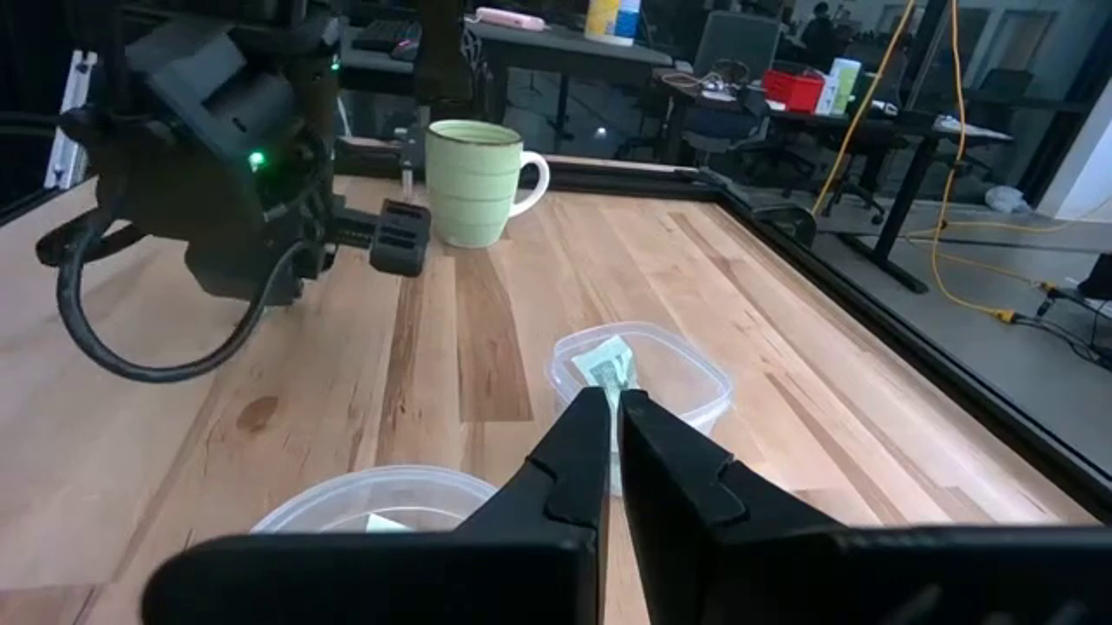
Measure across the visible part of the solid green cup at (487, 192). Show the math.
Real span ~ 12.5 cm
Edge pixels: (487, 124), (487, 245)
Span in pixels = 245 - 124 = 121 px
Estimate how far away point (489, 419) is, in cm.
32.9
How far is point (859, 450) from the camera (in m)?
0.352
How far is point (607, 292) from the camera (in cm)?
50.0
